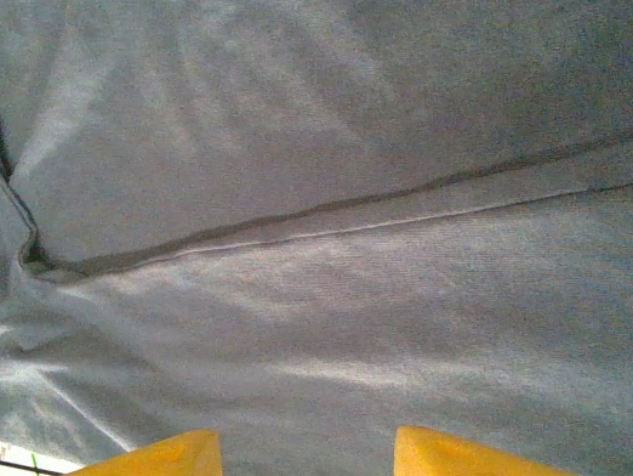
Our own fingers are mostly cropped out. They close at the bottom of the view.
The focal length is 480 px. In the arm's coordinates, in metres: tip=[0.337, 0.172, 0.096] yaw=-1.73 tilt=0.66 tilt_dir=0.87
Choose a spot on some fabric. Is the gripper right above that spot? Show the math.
Fabric: at (295, 217)
Where the gripper would land: (440, 349)
Offset right in the picture ~ -0.056 m
Offset up in the picture ~ 0.044 m
Picture right, in the arm's axes = (cos(yaw), sin(yaw)) = (cos(-1.73), sin(-1.73)) = (-0.159, -0.987)
Picture up, in the arm's axes = (-sin(yaw), cos(yaw)) = (0.987, -0.159)
Move = offset right * picture right + offset up * picture up = -0.056 * (-0.159, -0.987) + 0.044 * (0.987, -0.159) = (0.052, 0.048) m
Goal = tip + move = (0.337, 0.172) + (0.052, 0.048) = (0.389, 0.220) m
Distance to move = sqrt(0.052**2 + 0.048**2) = 0.071 m
Lined up (within 0.02 m)? 0.071 >= 0.02, so no
